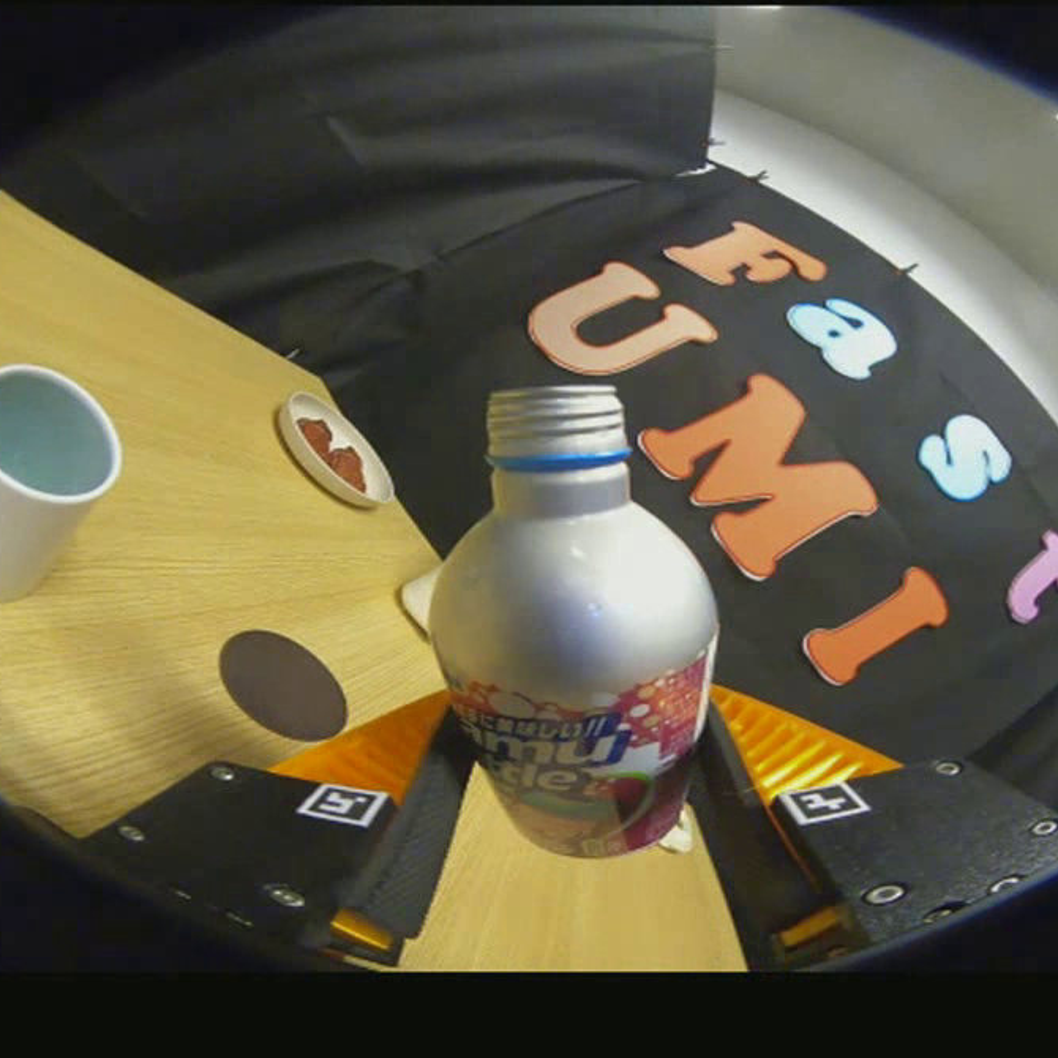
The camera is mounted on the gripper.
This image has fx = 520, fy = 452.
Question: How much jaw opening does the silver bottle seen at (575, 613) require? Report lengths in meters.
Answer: Something like 0.060 meters.

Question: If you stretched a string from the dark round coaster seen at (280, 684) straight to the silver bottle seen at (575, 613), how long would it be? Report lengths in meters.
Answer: Straight line: 0.294 meters.

